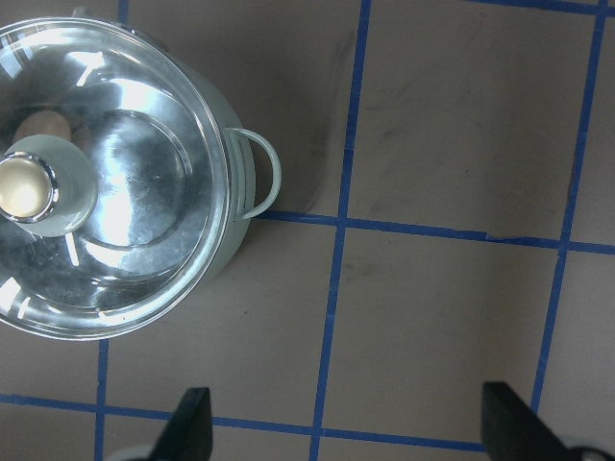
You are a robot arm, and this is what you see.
By how much, and which way, is the tan egg at x=43, y=122 off to the side of the gripper?
Options: 24.2 cm to the left | 24.2 cm to the right
24.2 cm to the left
In the approach direction, what's the distance between the fingertips and the tan egg at x=43, y=122?
Options: 6.7 cm | 23.8 cm | 12.6 cm | 44.9 cm
23.8 cm
Teleop check: in the wrist view, should I jog up or down to line up with the tan egg at x=43, y=122, and how far?
Options: 12.5 cm down | 12.5 cm up
12.5 cm up
